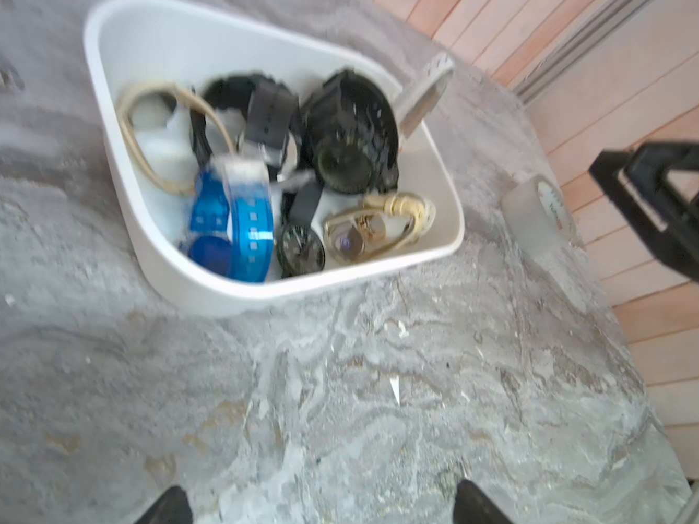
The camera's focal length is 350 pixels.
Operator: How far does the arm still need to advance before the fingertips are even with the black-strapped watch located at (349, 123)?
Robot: It's 19.5 centimetres.
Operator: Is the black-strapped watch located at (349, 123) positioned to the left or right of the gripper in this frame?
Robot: Right!
